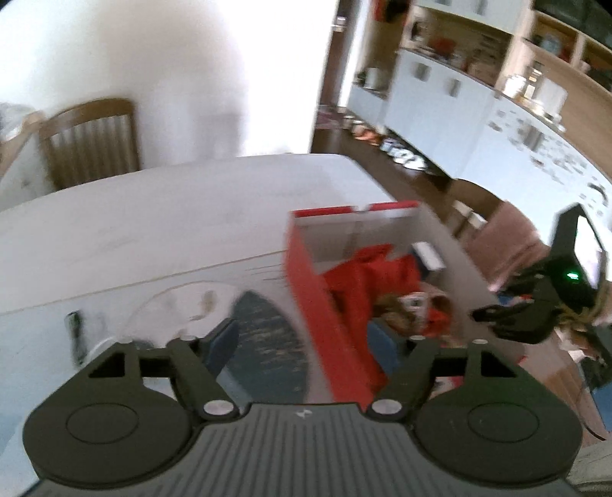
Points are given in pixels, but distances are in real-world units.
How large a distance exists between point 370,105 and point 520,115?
1.595m

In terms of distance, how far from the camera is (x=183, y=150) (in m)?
1.177

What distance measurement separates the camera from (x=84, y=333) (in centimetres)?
29.7

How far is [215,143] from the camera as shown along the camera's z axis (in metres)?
1.232

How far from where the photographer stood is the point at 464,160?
1805 mm

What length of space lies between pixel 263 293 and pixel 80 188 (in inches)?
19.28

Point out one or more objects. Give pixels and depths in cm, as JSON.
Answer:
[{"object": "blue-patterned mat", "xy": [268, 329], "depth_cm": 35.9}, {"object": "white table", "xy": [153, 222], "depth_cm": 45.1}]

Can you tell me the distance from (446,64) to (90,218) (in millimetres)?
2371

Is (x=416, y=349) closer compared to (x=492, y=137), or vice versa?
(x=416, y=349)

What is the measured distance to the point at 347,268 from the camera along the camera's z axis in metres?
0.372

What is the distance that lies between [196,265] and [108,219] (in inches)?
8.56

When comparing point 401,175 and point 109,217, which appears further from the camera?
point 401,175

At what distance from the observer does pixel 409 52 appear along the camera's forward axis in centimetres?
185.7

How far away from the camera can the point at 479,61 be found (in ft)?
4.944

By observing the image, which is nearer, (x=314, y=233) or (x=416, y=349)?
(x=416, y=349)

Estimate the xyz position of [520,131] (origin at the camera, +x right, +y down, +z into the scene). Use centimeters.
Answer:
(138.2, -79.1, 130.5)

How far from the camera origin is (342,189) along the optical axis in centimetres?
59.5

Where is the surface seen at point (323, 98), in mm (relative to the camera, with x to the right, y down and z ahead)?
(228, -1767, 2880)
